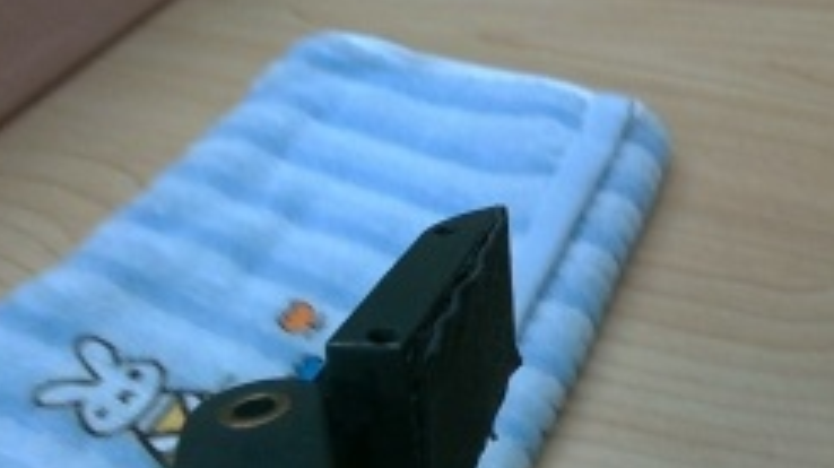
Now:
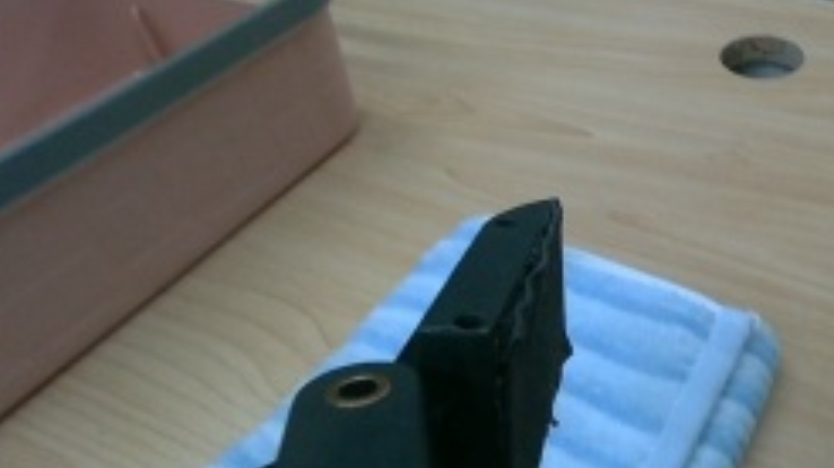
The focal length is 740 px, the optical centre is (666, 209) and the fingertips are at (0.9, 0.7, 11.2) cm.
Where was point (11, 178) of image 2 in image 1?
out of view
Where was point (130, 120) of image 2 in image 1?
out of view
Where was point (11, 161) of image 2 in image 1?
out of view
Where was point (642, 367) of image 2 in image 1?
[503, 169]
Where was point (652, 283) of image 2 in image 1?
[517, 79]
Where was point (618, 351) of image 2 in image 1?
[477, 156]
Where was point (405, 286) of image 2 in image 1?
[231, 116]
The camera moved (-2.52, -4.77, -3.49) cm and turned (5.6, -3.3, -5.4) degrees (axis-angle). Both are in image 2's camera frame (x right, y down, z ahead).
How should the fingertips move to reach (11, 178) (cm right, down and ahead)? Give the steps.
Same point in image 1: out of view, so can't triangulate
Depth ≈ 24.1 cm
Right of the camera ≈ -21.6 cm
Down from the camera ≈ -1.0 cm
From the fingertips = (right, down, depth) - fingertips = (-21.6, -1.0, 24.1) - (0.9, 0.7, 11.2) = (-22.5, -1.7, 12.9) cm
Would the fingertips close on that exact spot? no
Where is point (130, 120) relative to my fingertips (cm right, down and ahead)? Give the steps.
Same point in image 1: out of view, so can't triangulate
Depth ≈ 27.0 cm
Right of the camera ≈ -19.8 cm
Down from the camera ≈ -3.3 cm
From the fingertips = (right, down, depth) - fingertips = (-19.8, -3.3, 27.0) - (0.9, 0.7, 11.2) = (-20.7, -4.0, 15.8) cm
Would the fingertips close on that exact spot? no
